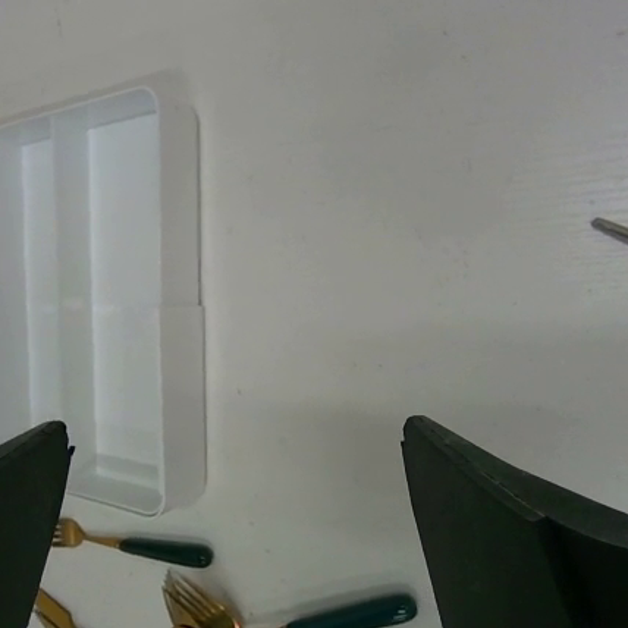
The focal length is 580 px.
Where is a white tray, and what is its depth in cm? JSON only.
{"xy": [81, 190], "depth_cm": 42.0}
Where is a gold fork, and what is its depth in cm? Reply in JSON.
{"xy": [68, 534], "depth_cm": 46.9}
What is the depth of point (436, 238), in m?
0.294
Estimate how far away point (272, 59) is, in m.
0.336
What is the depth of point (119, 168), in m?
0.406
